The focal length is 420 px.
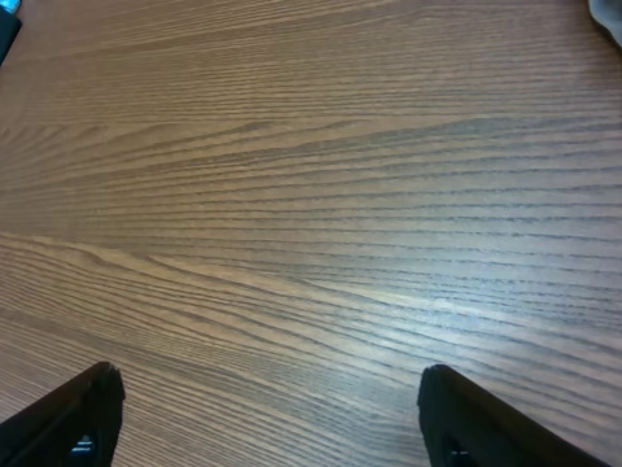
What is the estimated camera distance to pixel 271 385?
0.277 metres

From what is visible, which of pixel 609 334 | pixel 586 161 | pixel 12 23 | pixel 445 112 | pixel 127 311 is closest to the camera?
pixel 609 334

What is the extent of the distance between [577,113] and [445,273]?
0.122 metres

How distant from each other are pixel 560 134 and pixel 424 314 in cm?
13.4

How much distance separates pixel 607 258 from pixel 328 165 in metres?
0.172

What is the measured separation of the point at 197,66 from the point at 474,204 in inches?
10.49

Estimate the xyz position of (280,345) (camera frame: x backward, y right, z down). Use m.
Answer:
(-0.282, -0.021, 0.075)

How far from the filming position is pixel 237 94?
13.83 inches

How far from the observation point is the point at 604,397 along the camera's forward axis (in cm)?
22.4

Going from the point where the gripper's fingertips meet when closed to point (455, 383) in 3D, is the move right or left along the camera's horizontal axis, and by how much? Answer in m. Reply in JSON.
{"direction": "right", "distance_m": 0.037}

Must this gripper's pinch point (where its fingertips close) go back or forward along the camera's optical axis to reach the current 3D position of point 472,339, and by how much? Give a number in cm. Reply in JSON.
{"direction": "forward", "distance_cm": 15.5}

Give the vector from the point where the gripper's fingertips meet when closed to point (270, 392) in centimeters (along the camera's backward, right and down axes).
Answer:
(-18.2, -1.8, 7.0)

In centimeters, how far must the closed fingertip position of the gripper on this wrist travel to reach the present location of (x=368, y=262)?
19.1

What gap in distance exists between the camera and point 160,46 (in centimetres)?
39.9

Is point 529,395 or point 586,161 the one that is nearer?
point 529,395

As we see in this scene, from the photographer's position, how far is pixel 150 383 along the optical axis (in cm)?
30.5

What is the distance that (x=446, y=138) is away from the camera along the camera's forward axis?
285mm

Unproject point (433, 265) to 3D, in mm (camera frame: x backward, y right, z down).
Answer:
(-266, 74, 19)

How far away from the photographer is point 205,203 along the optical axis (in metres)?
0.332

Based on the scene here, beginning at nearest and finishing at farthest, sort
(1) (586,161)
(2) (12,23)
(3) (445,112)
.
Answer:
(1) (586,161)
(3) (445,112)
(2) (12,23)

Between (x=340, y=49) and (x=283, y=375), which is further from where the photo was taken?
(x=340, y=49)

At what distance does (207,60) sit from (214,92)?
3.8 cm

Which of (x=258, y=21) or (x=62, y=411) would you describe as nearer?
(x=62, y=411)

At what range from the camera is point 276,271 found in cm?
29.7

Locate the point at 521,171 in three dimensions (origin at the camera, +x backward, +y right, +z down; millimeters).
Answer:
(-265, 126, -37)

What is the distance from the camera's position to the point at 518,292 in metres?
0.248

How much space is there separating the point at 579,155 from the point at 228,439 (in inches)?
10.98
